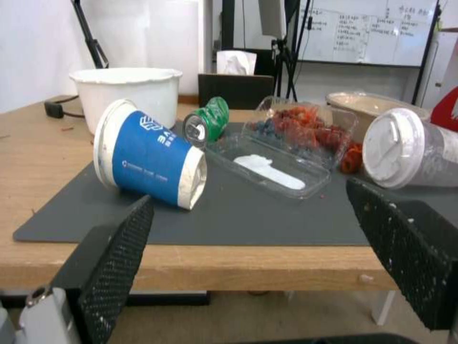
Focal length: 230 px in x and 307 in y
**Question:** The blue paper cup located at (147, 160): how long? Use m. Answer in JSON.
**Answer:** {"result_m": 0.134}

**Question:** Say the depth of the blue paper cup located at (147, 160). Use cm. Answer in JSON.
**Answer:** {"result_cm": 26.4}

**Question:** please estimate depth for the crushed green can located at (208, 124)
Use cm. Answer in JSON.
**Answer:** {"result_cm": 41.7}

